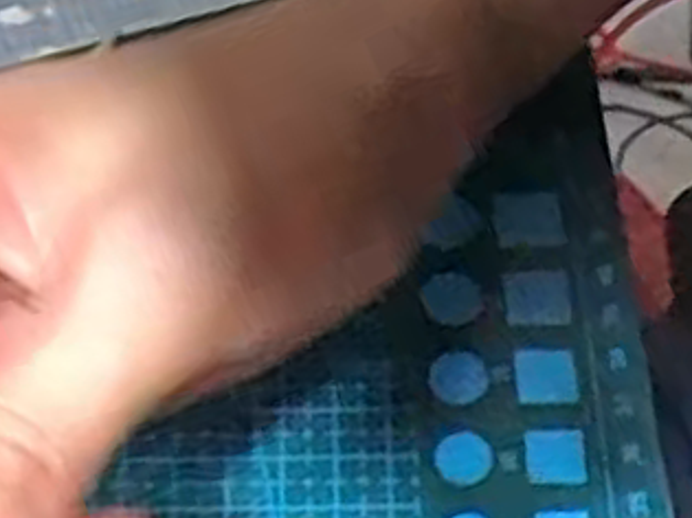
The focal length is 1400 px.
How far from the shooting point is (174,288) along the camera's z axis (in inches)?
6.79

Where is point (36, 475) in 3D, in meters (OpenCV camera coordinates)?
(-0.036, 0.025, 0.163)

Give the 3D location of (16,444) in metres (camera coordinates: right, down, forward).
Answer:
(-0.038, 0.022, 0.162)

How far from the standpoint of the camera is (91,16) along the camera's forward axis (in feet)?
1.080

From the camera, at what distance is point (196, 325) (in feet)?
0.573

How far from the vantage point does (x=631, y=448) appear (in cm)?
26.5

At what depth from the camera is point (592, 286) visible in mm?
285

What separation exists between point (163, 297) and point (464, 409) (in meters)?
0.110

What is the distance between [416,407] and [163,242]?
107 mm

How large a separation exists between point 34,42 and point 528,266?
5.00 inches

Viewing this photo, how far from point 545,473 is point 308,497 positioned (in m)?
0.044

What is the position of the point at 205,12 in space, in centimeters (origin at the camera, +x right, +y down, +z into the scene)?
(-3.4, -5.9, 33.3)

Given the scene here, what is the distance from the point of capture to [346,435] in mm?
266

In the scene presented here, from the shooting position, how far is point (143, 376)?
172mm

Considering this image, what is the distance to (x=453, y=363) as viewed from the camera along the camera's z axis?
0.275 meters

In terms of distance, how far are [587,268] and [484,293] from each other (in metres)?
0.022

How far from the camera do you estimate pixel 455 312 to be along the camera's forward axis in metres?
0.280
